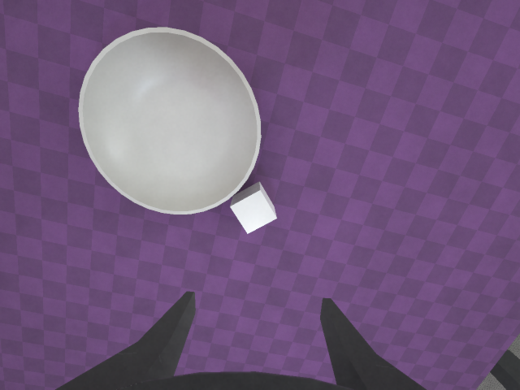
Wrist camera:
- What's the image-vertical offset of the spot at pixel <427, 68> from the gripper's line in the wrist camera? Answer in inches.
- Up: 4.8 in.
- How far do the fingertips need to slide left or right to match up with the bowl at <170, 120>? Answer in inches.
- Left: 3.2 in.
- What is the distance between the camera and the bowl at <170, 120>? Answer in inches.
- Approx. 8.0 in.
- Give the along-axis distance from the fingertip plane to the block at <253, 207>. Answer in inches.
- Approx. 4.3 in.
